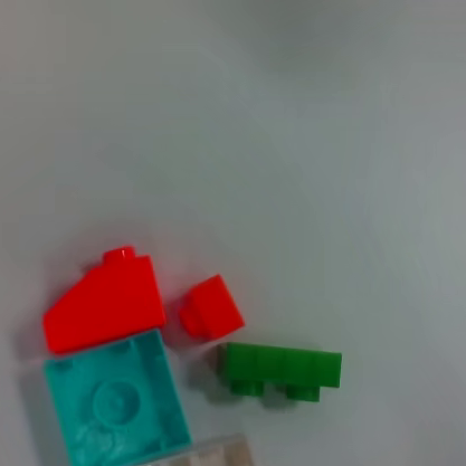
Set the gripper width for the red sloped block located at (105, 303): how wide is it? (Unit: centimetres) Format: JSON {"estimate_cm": 2.0}
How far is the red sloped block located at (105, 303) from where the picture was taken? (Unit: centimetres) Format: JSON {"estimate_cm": 18.1}
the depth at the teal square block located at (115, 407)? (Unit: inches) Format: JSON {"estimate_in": 7.2}
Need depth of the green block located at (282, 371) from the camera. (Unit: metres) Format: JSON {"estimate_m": 0.184}
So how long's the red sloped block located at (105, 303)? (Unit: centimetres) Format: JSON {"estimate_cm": 3.1}
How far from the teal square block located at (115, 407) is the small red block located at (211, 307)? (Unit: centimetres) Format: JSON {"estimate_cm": 3.7}
